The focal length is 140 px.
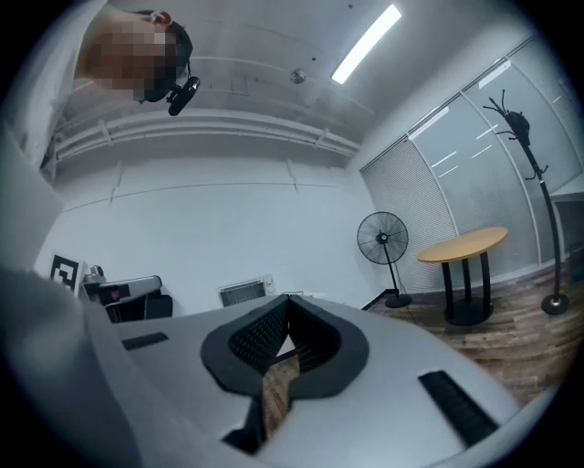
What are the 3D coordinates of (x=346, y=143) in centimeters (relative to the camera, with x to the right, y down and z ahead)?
(94.7, -148.5, 208.4)

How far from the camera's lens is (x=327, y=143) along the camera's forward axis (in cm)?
202.4

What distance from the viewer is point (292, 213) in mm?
1816

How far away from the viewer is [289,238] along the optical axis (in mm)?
1689

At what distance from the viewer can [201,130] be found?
124.7cm

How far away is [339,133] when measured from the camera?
255.7cm

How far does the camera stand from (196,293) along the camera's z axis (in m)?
1.110

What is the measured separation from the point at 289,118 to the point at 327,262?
2.635 meters

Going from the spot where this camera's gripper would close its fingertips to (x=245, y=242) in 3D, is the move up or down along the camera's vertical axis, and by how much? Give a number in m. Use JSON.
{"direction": "down", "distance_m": 0.089}

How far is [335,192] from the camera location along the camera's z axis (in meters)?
2.303

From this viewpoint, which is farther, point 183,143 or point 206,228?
point 183,143

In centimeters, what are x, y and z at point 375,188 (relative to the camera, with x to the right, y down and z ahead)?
(147.1, -71.6, 215.9)

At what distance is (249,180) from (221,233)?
0.791m

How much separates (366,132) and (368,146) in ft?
0.925

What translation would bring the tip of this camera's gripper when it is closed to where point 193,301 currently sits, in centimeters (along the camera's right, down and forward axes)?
(-93.3, 63.6, 97.2)

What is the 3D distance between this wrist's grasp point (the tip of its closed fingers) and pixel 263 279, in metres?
0.945

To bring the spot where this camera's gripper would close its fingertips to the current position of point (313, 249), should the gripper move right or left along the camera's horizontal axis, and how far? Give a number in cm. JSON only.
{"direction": "right", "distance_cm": 29.0}

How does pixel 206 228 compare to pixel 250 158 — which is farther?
pixel 250 158

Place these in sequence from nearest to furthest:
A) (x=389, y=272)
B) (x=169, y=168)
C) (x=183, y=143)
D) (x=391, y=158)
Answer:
(x=169, y=168) < (x=183, y=143) < (x=391, y=158) < (x=389, y=272)

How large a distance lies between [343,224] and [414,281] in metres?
1.496

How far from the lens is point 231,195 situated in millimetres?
1555

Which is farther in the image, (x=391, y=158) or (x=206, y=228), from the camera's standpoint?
(x=391, y=158)

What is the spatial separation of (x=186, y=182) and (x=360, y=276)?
2.735m

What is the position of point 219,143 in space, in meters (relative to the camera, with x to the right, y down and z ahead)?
(-1.075, -1.288, 1.725)

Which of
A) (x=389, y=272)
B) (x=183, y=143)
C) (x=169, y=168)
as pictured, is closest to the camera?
(x=169, y=168)

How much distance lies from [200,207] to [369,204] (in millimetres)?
2595

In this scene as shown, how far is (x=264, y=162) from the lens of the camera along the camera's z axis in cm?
191.5
